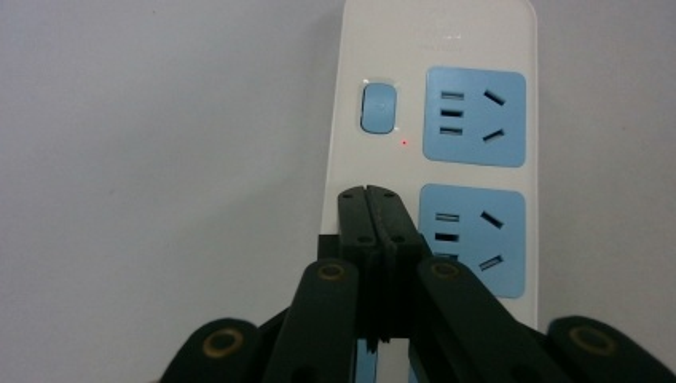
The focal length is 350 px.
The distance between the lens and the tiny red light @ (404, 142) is 120 millimetres.
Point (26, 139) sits 153 millimetres from the camera.
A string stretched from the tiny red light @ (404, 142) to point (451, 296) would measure 66 millimetres.
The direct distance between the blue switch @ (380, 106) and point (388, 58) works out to 19 millimetres.
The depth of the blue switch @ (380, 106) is 123 millimetres.
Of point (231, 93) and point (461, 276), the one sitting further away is point (231, 93).
